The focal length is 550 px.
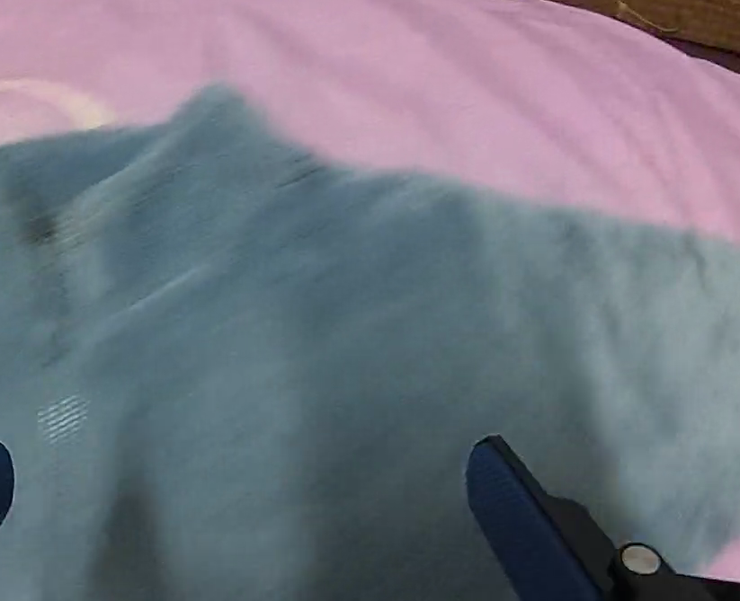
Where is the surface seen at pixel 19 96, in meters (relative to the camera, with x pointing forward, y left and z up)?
(0.237, 0.182, 0.112)

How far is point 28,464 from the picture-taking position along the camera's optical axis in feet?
0.46

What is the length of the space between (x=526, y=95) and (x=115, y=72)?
202mm

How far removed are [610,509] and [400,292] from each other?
0.10 metres

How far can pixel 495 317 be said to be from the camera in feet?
0.61

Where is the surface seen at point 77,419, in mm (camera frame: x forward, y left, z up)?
(153, 90, -38)

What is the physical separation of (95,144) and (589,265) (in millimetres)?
208

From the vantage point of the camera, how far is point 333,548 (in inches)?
5.63

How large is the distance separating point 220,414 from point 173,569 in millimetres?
50

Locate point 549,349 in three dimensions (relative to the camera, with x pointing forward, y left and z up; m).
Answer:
(0.183, -0.063, -0.016)

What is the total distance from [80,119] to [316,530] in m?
0.21

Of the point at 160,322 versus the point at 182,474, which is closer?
the point at 182,474

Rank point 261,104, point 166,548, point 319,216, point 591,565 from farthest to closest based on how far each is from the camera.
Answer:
point 261,104 > point 319,216 > point 166,548 > point 591,565

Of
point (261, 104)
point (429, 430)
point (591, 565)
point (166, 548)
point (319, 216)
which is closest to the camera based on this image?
point (591, 565)

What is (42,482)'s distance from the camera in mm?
139

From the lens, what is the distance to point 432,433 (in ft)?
0.54

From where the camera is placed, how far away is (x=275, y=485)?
0.15 m

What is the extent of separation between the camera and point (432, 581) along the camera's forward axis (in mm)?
141

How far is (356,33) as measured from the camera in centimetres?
25.6

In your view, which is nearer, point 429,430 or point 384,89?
point 429,430

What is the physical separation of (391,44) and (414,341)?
156mm

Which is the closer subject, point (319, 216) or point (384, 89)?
point (319, 216)

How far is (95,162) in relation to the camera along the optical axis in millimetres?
202
